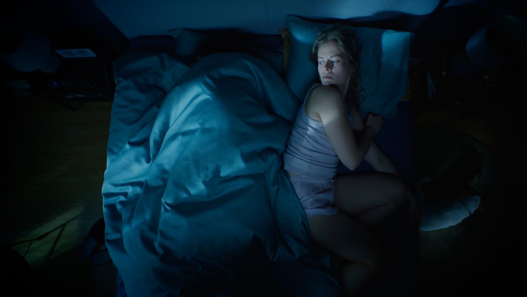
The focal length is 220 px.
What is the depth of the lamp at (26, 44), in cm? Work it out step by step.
Opposite edges: (0, 40), (60, 63)
Real size ~ 37.8 cm
Apparent size = sqrt((60 - 0)**2 + (63 - 40)**2) = 64 px
Distance from the camera = focal length * real size / apparent size = 220 * 37.8 / 64 = 129.9 cm
